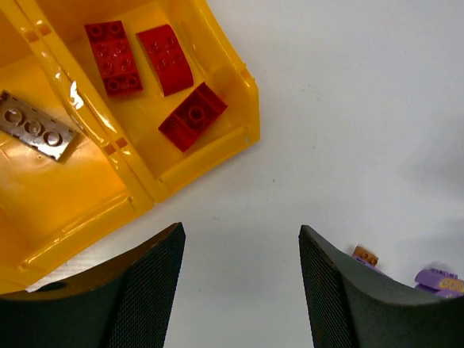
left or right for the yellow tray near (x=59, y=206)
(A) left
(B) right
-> (A)
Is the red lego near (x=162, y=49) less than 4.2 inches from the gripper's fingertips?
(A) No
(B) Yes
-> (A)
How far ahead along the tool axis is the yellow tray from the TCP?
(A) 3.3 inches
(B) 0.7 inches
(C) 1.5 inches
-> (A)
